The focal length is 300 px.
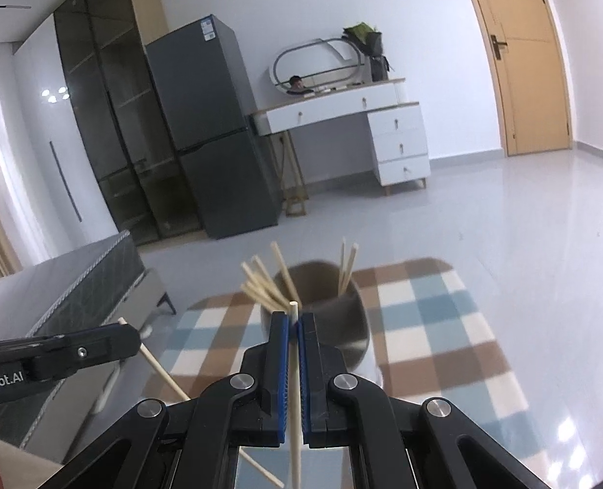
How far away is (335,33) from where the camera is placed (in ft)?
5.810

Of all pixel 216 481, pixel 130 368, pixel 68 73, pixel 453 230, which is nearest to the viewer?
pixel 216 481

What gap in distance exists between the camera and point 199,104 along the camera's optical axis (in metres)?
1.568

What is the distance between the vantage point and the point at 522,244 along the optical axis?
105.2 centimetres

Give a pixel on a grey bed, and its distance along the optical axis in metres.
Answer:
[81,286], 0.808 metres

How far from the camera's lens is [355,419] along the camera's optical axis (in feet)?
0.222

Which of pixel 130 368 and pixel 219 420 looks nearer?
pixel 219 420

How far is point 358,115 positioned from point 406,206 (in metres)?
0.833

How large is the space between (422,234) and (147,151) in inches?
70.80

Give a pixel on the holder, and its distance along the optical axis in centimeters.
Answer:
(325, 305), 31.9 centimeters

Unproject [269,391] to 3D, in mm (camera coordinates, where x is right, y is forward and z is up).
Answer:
(-9, 75, -40)

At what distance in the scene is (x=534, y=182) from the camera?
1.524m

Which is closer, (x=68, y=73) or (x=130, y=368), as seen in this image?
(x=130, y=368)

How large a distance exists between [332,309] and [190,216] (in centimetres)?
191.2

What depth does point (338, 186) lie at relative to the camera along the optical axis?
2.297 metres

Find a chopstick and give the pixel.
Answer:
(296,417)

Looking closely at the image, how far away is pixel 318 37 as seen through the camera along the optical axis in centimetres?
179.3

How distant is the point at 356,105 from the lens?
1583 mm

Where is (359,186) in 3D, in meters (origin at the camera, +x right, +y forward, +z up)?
(0.435, 2.184, 0.429)

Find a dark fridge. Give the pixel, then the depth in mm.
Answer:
(213, 125), 1628 mm

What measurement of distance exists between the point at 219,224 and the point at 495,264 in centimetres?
161.7
